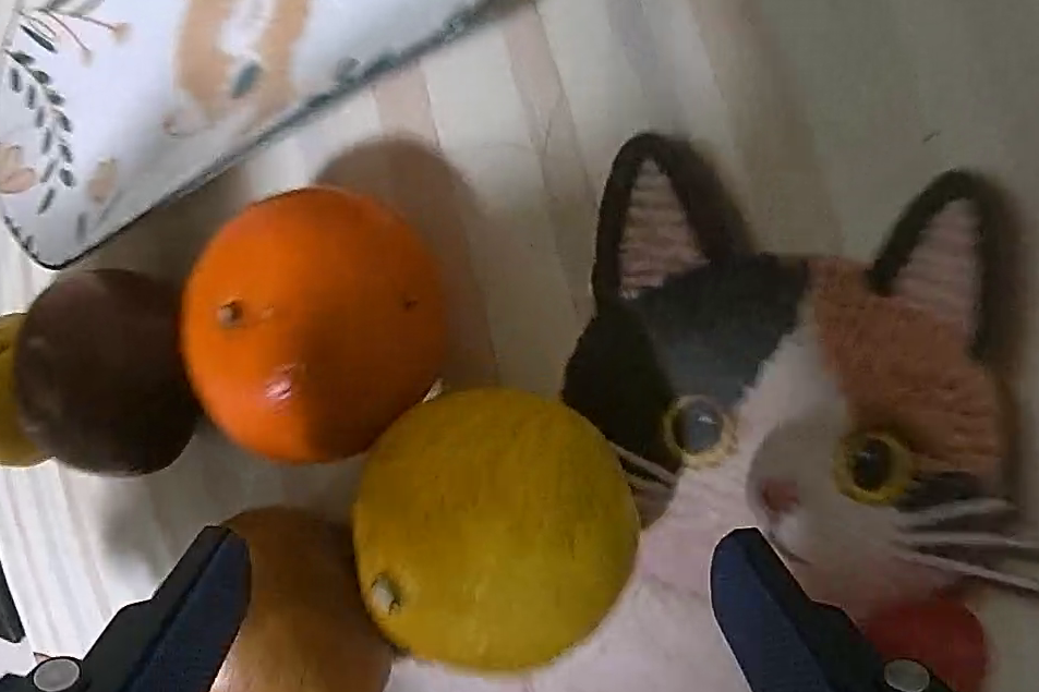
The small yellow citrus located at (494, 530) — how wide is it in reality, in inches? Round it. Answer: 2 in
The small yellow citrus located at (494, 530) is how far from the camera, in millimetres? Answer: 107 mm
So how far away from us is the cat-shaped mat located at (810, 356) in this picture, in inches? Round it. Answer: 5 in
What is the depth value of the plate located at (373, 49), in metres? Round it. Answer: 0.14 m
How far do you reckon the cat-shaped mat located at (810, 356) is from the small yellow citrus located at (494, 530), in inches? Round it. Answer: 3 in
